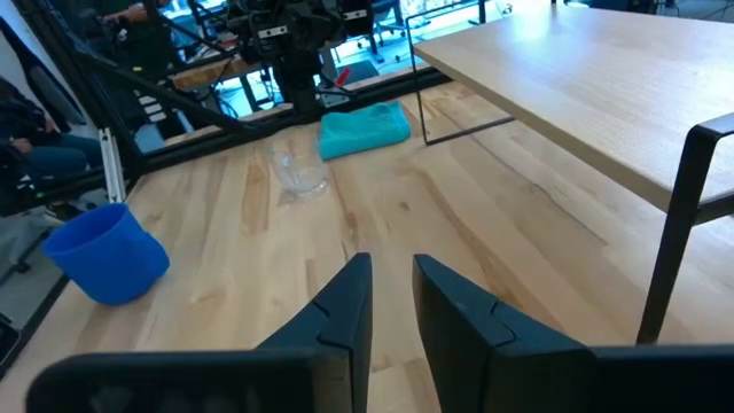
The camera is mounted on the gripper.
Comparing how far pixel (41, 296) and pixel (430, 280) are from the camera, the farther is pixel (41, 296).
Depth comparison of pixel (87, 252) and pixel (609, 278): the farther is pixel (87, 252).
The range from the camera to pixel (276, 306) is 365mm.
The depth at pixel (189, 83) is 1643mm.
Seen from the camera, pixel (63, 353) lies at a depth of 378mm.
Between pixel (63, 353) and pixel (276, 306), the distance is 229mm.
